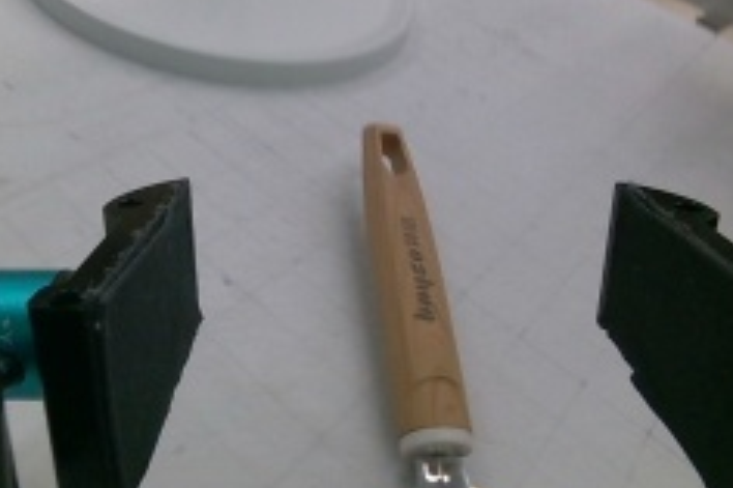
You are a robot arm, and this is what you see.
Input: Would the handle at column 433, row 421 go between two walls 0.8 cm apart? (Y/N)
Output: N.
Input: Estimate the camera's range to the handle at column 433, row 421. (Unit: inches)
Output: Approximately 6.9 in.
